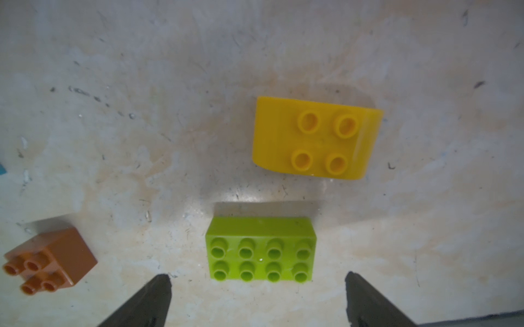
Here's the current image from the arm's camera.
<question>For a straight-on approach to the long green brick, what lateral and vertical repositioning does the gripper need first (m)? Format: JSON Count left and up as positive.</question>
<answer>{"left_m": 0.001, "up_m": 0.006}</answer>
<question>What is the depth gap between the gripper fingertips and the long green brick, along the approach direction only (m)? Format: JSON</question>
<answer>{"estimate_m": 0.011}</answer>
